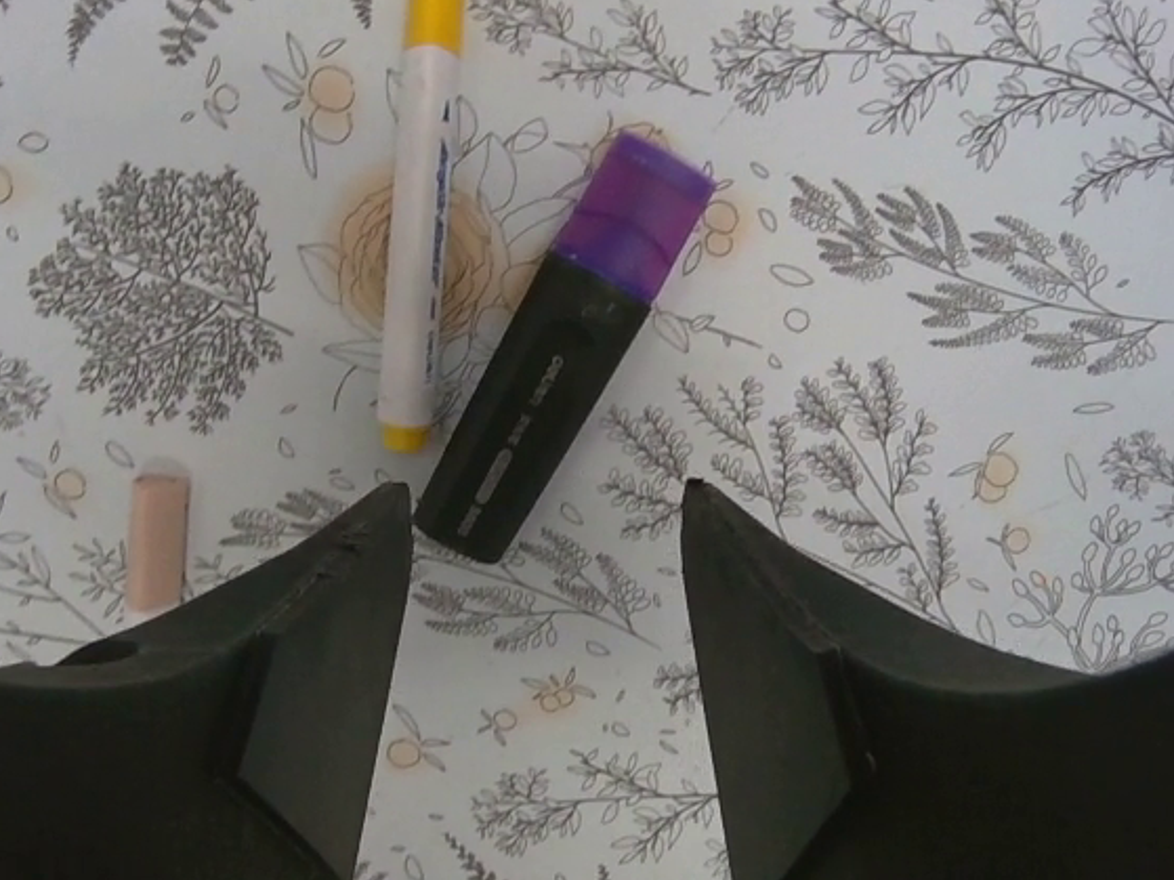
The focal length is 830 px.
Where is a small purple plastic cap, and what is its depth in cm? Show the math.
Pixel: (643, 202)
Opposite edges: (601, 276), (670, 153)
Apparent span = sqrt((670 - 601)**2 + (276 - 153)**2) = 141 px
Actual span ~ 3.1 cm
Depth = focal length * actual span / apparent span = 830 * 3.1 / 141 = 18.2 cm
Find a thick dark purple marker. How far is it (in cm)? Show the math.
Pixel: (601, 276)
Opposite edges: (454, 550), (667, 154)
Apparent span = sqrt((667 - 454)**2 + (550 - 154)**2) = 450 px
Actual span ~ 10.4 cm
Depth = focal length * actual span / apparent span = 830 * 10.4 / 450 = 19.2 cm
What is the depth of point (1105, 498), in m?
0.220
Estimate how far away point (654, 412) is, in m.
0.207
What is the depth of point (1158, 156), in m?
0.209
